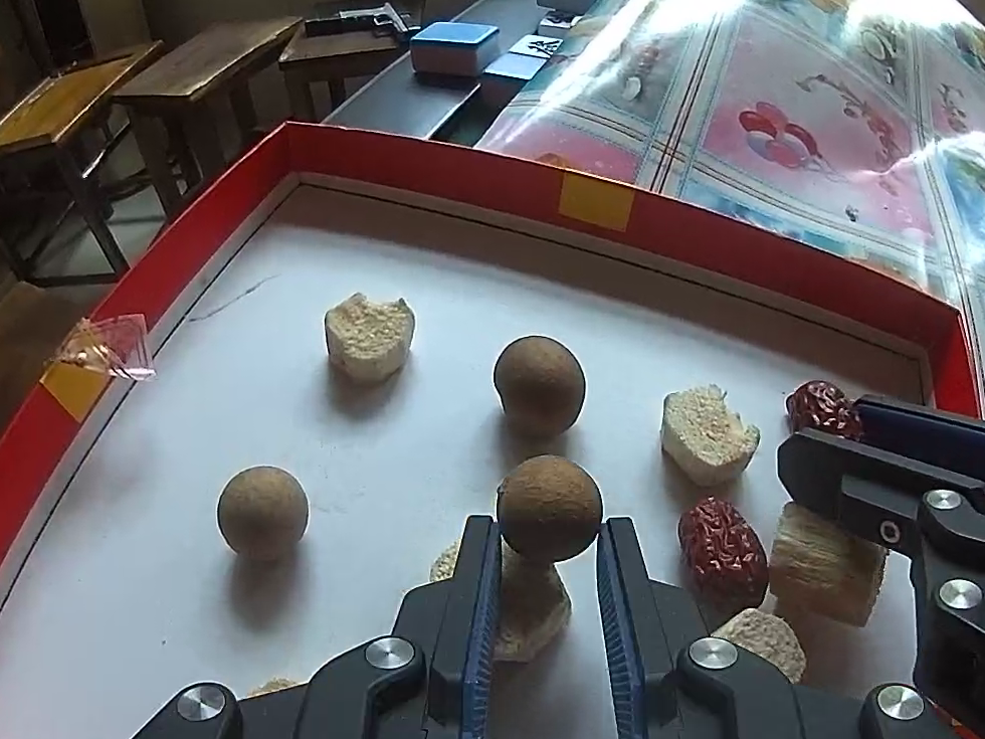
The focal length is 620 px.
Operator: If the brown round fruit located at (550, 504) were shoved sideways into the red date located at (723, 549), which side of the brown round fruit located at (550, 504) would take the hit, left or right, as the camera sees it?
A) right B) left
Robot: A
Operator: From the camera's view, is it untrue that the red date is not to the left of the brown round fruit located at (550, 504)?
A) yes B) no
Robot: B
